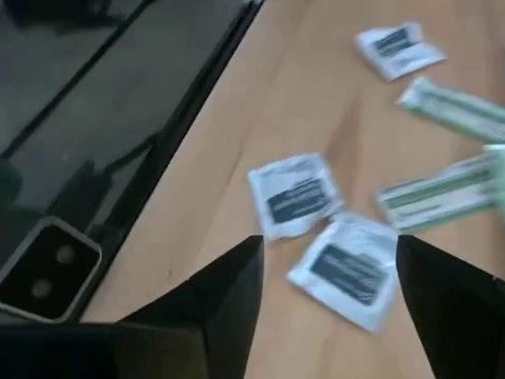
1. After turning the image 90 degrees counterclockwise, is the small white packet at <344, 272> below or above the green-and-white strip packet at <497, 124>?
Below.
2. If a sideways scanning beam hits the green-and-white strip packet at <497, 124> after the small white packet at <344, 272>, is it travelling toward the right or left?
Right.
